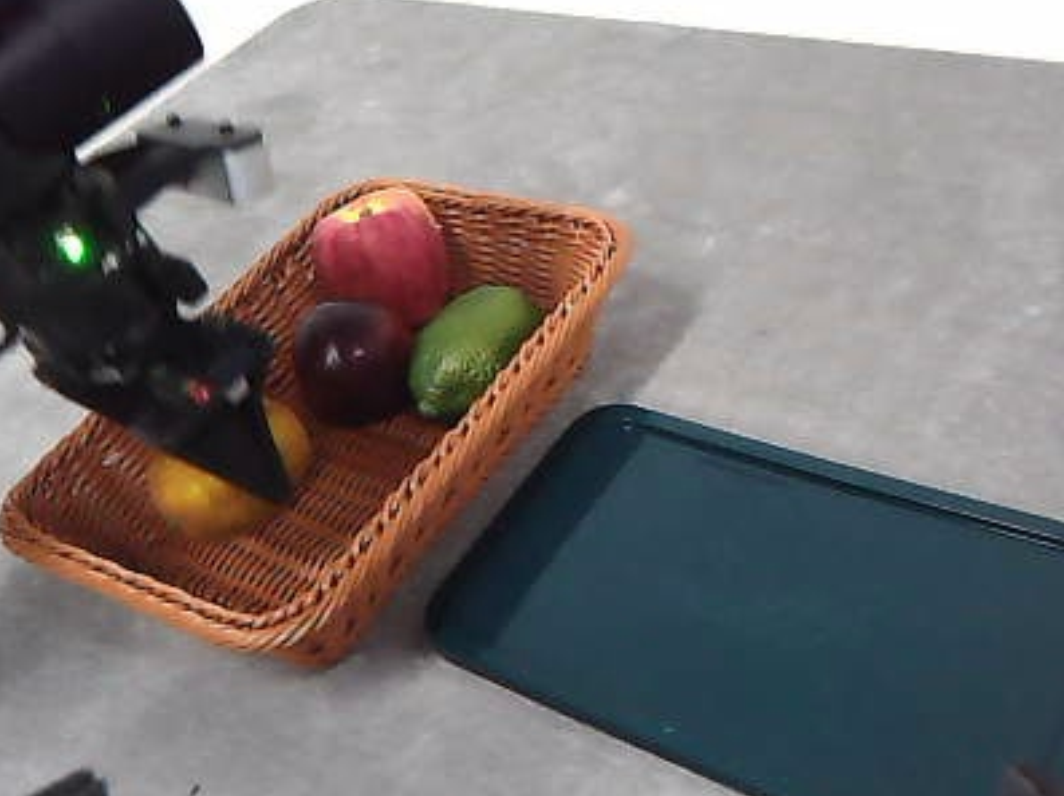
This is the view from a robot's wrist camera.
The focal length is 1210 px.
Input: Which side of the purple fruit near (355, 344) would you tap to send it away from the middle of the picture, right or left?
Output: right
Input: Of two statements, 'the tray near (848, 641) is left of the centre' and 'the tray near (848, 641) is right of the centre', which is false, the second or the first?
Output: the first
